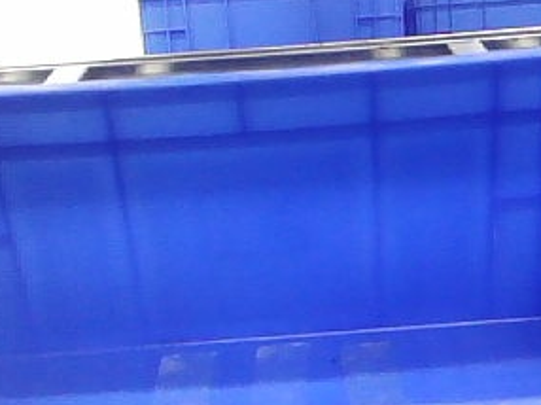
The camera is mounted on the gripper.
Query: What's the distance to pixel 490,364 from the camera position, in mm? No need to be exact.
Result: 492 millimeters
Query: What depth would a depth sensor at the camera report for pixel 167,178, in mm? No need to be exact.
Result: 501 millimeters
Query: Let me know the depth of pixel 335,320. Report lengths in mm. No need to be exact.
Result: 531 millimeters
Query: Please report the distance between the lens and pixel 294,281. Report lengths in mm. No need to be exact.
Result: 522 millimeters
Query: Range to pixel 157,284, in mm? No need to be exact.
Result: 524 millimeters
